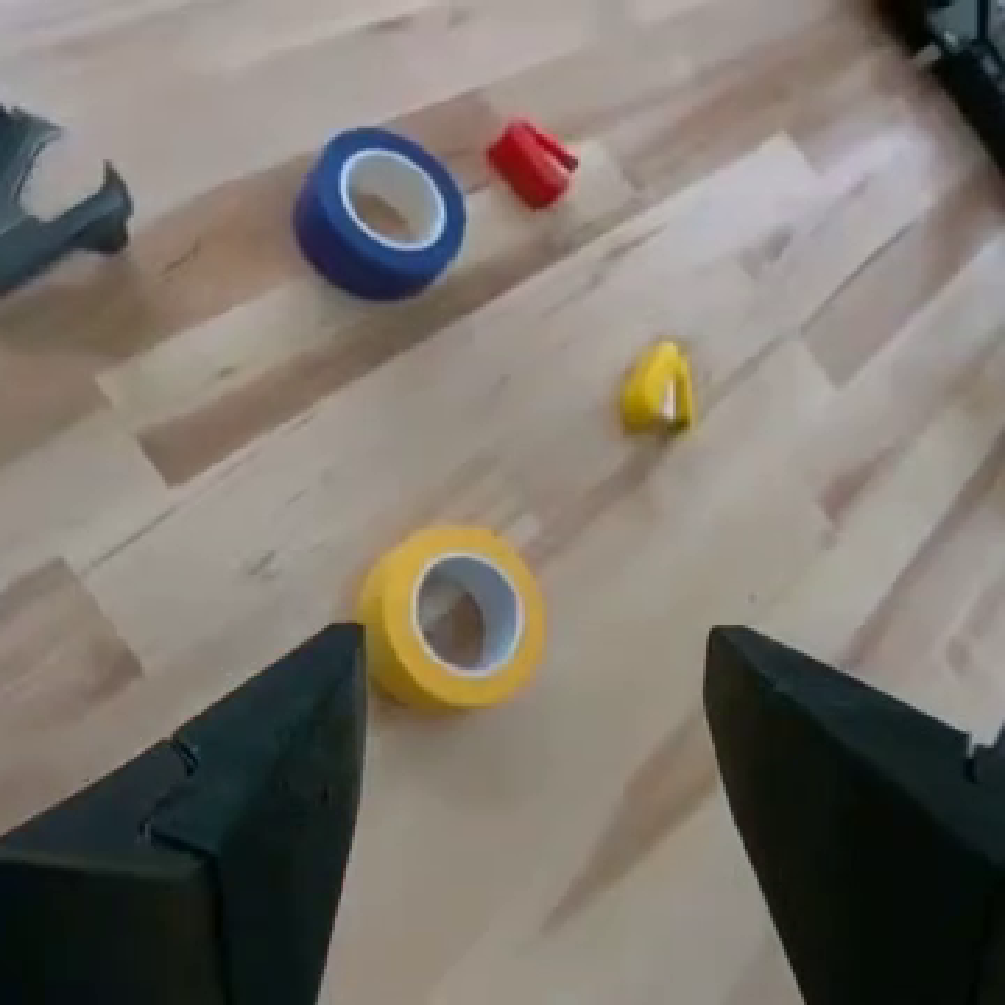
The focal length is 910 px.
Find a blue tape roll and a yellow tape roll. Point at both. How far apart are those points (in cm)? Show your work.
Blue tape roll: at (381, 266), depth: about 34.1 cm
Yellow tape roll: at (462, 556), depth: about 31.8 cm
Gap in the image plane: about 11.2 cm
Depth gap = 34.1 - 31.8 = 2.3 cm
Straight-line distance = sqrt(gap in the image plane^2 + depth gap^2) = sqrt(11.2^2 + 2.3^2) = 11.4 cm
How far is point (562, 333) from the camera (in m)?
0.408
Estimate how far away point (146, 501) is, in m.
0.297
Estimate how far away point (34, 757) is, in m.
0.261
